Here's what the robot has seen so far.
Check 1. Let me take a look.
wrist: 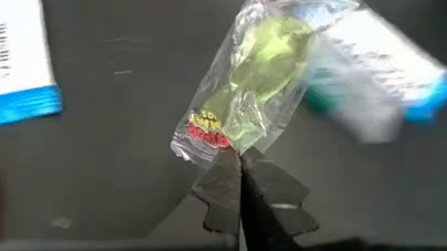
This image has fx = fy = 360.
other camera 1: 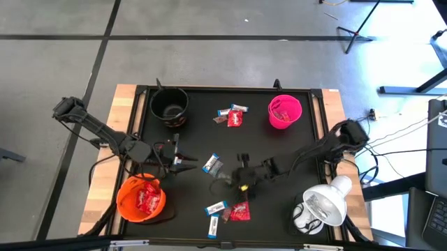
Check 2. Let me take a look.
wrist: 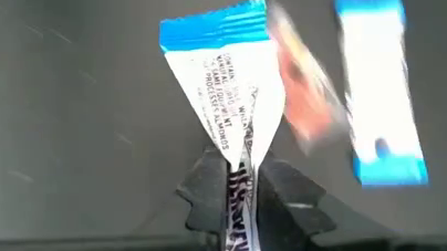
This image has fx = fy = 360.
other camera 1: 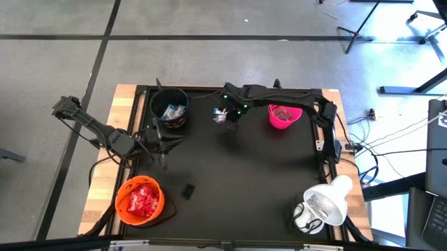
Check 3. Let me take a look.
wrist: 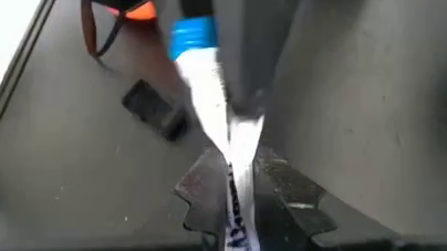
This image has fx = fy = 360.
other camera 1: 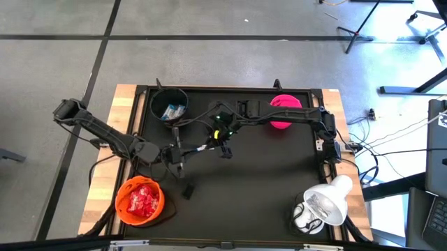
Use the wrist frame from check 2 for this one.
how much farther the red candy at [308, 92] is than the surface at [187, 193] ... 12cm
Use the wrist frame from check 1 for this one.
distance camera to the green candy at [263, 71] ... 12cm
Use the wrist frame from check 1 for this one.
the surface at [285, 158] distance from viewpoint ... 18cm
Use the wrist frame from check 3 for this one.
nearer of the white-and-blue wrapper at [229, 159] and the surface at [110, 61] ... The white-and-blue wrapper at [229, 159]
